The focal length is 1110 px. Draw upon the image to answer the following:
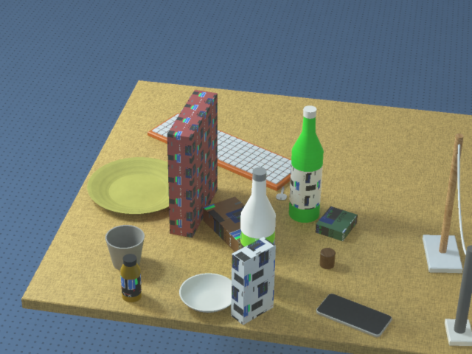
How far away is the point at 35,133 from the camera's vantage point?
14.736ft

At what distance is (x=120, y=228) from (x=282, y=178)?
1.593ft

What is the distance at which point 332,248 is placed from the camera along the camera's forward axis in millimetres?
2572

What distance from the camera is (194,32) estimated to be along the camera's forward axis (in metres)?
5.25

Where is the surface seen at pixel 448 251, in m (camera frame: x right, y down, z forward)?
(0.498, 0.174, 2.608)

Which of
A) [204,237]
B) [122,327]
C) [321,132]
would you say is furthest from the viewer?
[122,327]

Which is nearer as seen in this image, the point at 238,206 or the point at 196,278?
the point at 196,278

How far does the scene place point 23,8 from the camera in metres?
5.45

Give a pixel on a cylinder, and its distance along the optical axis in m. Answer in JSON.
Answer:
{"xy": [327, 258], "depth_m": 2.551}

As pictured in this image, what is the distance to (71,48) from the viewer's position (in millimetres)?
5106

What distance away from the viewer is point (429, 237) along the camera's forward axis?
8.695 ft

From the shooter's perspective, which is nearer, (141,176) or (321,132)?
(141,176)

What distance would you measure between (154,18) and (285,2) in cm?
67.2

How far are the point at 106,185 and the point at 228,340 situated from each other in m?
0.88

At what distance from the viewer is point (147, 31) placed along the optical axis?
17.248ft

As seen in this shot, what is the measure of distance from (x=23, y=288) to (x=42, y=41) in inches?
70.28

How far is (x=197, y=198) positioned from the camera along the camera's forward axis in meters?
2.64

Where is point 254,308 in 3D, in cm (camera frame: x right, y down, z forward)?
(4.1, 28.6, 241.0)
